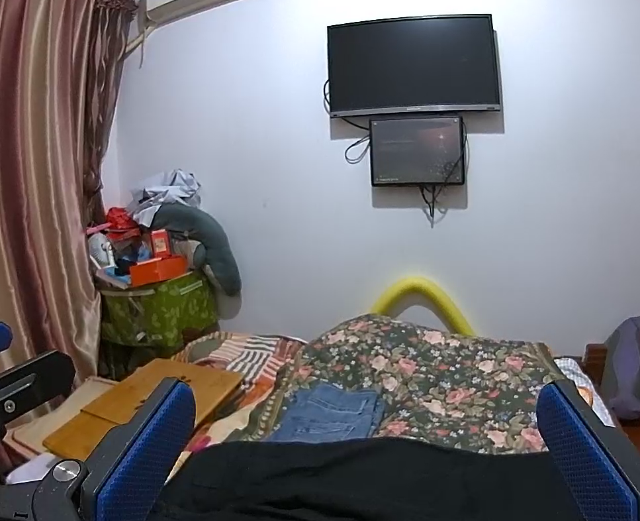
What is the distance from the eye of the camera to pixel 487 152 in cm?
157.3

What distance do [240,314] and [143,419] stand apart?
81.16 inches

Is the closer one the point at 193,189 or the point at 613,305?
the point at 613,305

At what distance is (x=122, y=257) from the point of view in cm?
186.5

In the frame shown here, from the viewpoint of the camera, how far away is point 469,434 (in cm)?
66.1

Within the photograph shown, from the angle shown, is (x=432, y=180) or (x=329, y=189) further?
(x=329, y=189)

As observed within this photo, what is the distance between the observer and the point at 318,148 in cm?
180.8

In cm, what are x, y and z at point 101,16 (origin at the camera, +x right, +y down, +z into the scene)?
(-128.6, -138.3, 179.1)

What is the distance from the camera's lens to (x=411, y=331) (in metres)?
1.053

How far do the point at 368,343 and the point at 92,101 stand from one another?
1961mm

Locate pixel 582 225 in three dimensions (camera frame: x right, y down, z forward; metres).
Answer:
(1.117, -0.161, 1.489)

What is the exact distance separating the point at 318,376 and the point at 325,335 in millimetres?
181

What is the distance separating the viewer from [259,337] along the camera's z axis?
1.402m

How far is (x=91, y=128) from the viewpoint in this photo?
1.922 metres

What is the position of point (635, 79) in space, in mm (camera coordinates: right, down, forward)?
(1356, -821, 1273)

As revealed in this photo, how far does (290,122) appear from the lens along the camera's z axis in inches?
71.98

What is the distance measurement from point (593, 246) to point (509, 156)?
543 mm

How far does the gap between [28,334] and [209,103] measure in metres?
1.408

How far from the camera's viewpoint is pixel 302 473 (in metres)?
0.523

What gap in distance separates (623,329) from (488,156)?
0.971m
